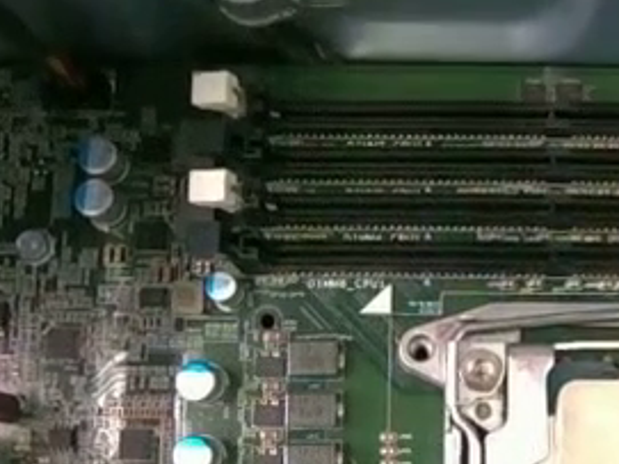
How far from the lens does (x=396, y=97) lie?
201mm

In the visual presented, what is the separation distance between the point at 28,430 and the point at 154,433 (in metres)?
0.026

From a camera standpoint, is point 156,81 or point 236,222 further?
point 156,81

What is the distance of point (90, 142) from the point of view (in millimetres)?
200

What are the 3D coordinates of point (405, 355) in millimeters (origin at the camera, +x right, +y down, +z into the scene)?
(20, 25, 185)

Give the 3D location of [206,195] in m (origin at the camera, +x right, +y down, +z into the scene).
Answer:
(-0.019, -0.006, 0.182)

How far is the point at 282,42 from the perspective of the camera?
0.665ft

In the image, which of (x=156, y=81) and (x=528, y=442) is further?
(x=156, y=81)

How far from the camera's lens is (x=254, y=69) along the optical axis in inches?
8.19

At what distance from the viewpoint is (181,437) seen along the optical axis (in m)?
0.189

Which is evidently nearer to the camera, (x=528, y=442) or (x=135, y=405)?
(x=528, y=442)

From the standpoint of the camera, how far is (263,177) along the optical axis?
0.196 m

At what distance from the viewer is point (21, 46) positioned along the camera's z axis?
0.625 feet

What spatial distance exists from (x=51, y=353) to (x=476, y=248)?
91 millimetres

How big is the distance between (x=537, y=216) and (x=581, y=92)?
0.096 ft

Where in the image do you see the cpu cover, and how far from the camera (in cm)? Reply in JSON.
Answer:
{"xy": [499, 419], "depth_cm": 17.7}

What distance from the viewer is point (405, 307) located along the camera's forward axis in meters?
0.189

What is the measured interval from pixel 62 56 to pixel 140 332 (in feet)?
0.186
